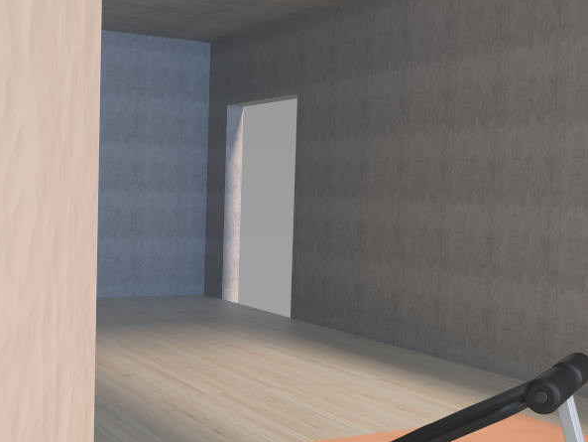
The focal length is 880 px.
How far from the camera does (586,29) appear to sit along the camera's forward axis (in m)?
5.26

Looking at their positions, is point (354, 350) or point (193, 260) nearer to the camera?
point (354, 350)

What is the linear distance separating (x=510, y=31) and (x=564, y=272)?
1614mm

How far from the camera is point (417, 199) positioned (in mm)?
6571

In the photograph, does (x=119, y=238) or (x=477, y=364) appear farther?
(x=119, y=238)

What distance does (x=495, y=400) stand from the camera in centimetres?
219

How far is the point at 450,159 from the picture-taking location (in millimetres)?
6268

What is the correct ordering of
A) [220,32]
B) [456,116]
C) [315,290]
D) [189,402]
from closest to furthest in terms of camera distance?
[189,402] → [456,116] → [315,290] → [220,32]

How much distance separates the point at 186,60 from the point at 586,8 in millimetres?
5177

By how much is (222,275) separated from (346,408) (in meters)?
4.77

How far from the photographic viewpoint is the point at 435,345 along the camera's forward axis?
251 inches

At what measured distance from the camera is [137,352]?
615 cm

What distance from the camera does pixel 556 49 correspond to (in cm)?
545

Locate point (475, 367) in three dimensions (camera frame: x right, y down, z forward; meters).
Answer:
(1.24, 1.00, 6.02)

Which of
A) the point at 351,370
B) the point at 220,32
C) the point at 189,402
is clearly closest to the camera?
the point at 189,402

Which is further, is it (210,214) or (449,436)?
(210,214)

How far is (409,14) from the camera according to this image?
6695 mm

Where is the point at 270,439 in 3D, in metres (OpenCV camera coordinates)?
(-0.11, 1.02, 4.08)

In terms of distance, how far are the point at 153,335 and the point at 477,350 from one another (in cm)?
252

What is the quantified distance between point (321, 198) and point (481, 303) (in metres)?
2.14

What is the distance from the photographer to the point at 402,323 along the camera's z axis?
6714 mm

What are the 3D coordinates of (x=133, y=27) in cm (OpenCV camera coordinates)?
(-162, -194, 885)

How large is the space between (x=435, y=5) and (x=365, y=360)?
2.59 meters
